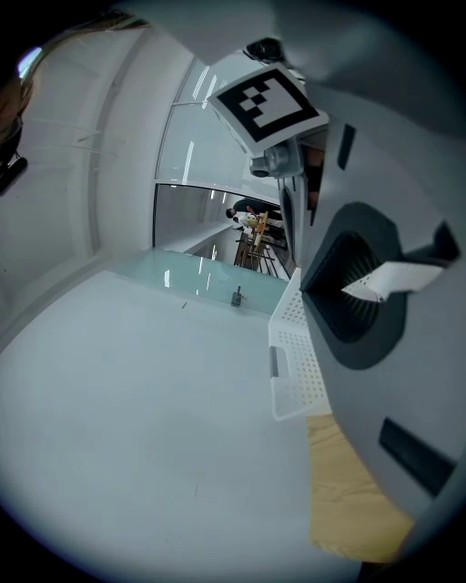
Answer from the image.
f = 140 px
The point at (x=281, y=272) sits 2.97 m from the camera.
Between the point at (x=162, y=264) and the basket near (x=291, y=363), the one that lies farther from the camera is the point at (x=162, y=264).
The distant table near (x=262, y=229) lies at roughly 2.82 m from the camera.
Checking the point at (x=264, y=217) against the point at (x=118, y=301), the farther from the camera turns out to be the point at (x=264, y=217).
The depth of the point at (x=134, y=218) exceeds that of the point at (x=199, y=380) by 0.93 m.
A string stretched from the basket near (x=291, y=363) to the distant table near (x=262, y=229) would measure 3.00 m.
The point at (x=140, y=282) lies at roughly 1.14 m from the camera.
